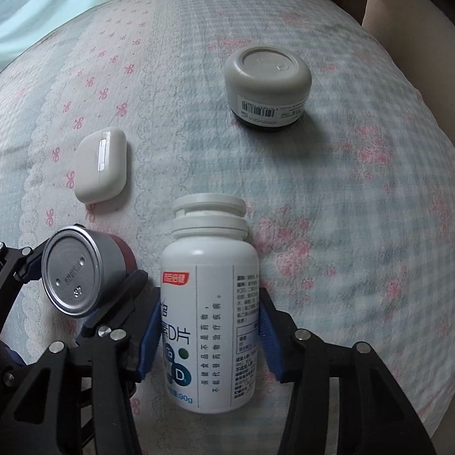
width check, the white pill bottle at <208, 267> vs 0.8 inches: is it wider
(yes/no)
Yes
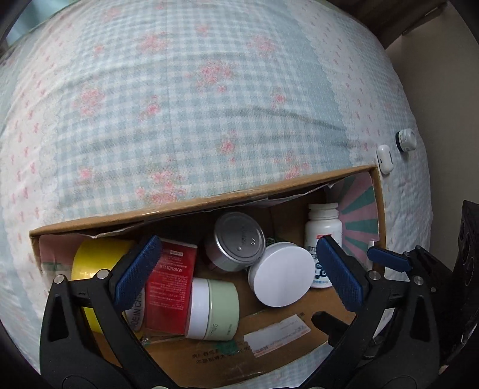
width check, the small metal tin at <236, 243> vs 1.4 inches: is it wider
(yes/no)
Yes
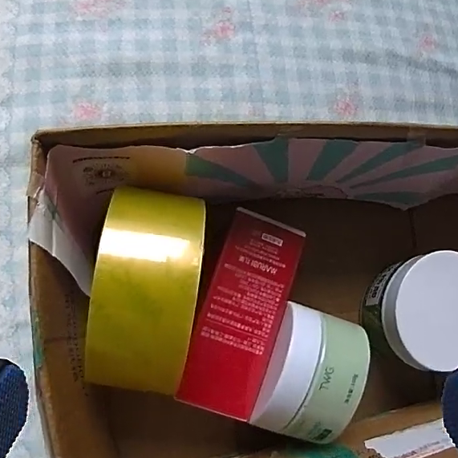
width check, the yellow tape roll at <145, 286> vs 3 inches: is it wider
(yes/no)
No
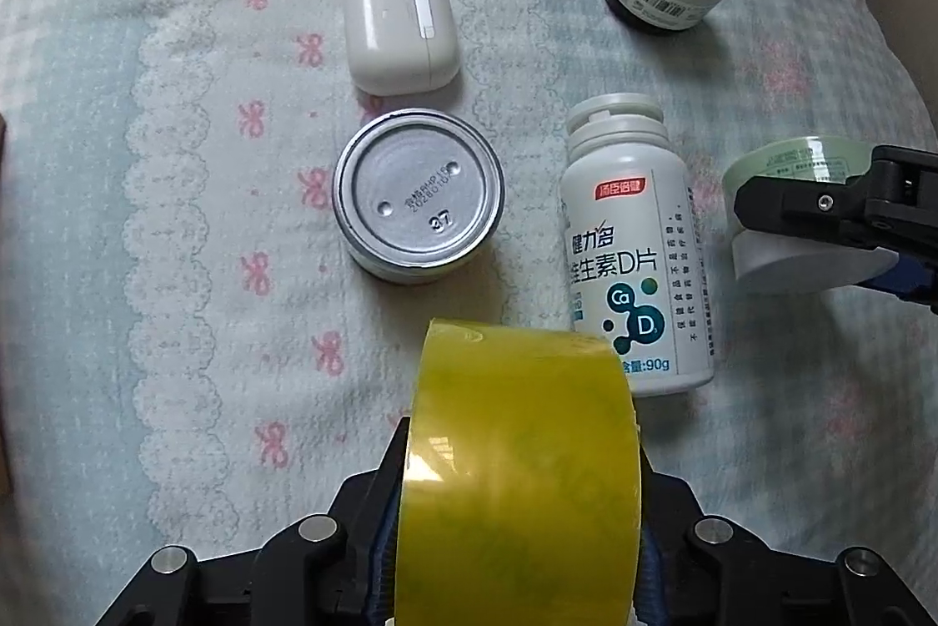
width check, the white-lidded jar at <630, 224> vs 1 inch: is it wider
(yes/no)
Yes
